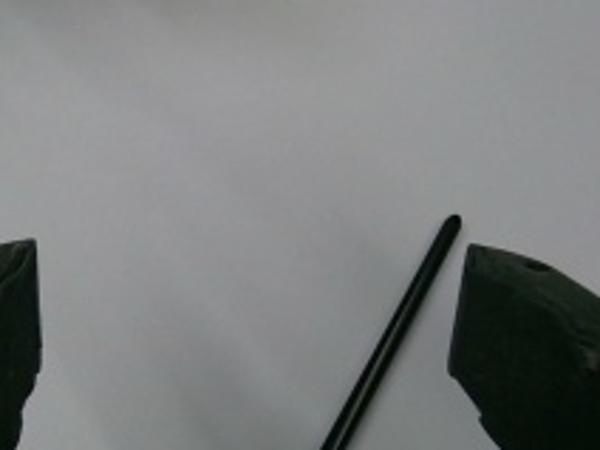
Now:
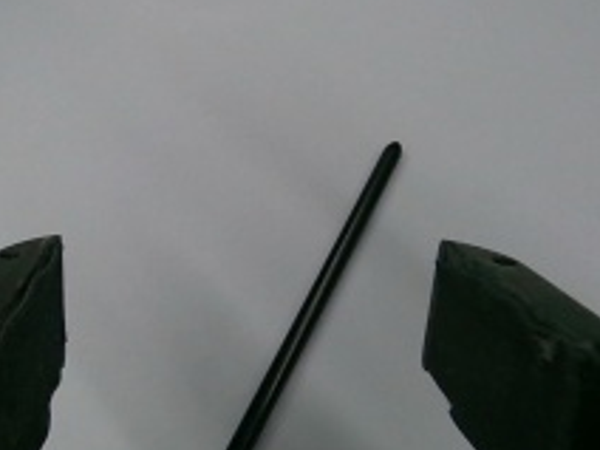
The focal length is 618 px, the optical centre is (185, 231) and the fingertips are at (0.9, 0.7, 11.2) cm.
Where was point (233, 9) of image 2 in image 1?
[297, 83]
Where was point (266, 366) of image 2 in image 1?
[328, 428]
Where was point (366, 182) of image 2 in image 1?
[427, 252]
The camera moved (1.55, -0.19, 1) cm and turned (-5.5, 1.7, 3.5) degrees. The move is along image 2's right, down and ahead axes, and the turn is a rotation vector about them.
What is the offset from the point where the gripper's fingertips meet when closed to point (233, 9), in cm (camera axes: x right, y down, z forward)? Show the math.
Same point in image 1: (297, 83)
Lens distortion: small
Without the rotation = (297, 83) rotated by (5.5, -1.7, -3.5) degrees = (270, 13)
Disparity in x = 270 - 233 = 37 px
Pixels from centre = 270 - 185 = 85 px
Depth = (focal length · move right - pixels from centre · move ahead) / disparity = (618 · 1.55 - 85 · 1) / 37 = (957.9 - 85) / 37 = 872.9 / 37 = 23.6 cm
Right of the camera = (x - centre x) · depth / focal length = (233 - 185) · 23.6 / 618 = 1.8 cm
Down from the camera = (y - centre y) · depth / focal length = (9 - 231) · 23.6 / 618 = -8.5 cm
From the fingertips = (right, down, depth) - fingertips = (1.8, -8.5, 23.6) - (0.9, 0.7, 11.2) = (0.9, -9.2, 12.4) cm
Would closing now pinch that exact spot? no
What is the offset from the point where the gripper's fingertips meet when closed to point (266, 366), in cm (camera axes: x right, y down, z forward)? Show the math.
Same point in image 1: (328, 428)
Lens distortion: small
Without the rotation = (328, 428) rotated by (5.5, -1.7, -3.5) degrees = (315, 355)
Disparity in x = 315 - 266 = 49 px
Pixels from centre = 315 - 185 = 130 px
Depth = (focal length · move right - pixels from centre · move ahead) / disparity = (618 · 1.55 - 130 · 1) / 49 = (957.9 - 130) / 49 = 827.9 / 49 = 16.9 cm
Right of the camera = (x - centre x) · depth / focal length = (266 - 185) · 16.9 / 618 = 2.2 cm
Down from the camera = (y - centre y) · depth / focal length = (366 - 231) · 16.9 / 618 = 3.7 cm
From the fingertips = (right, down, depth) - fingertips = (2.2, 3.7, 16.9) - (0.9, 0.7, 11.2) = (1.3, 3.0, 5.7) cm
Would closing now pinch that exact spot? no
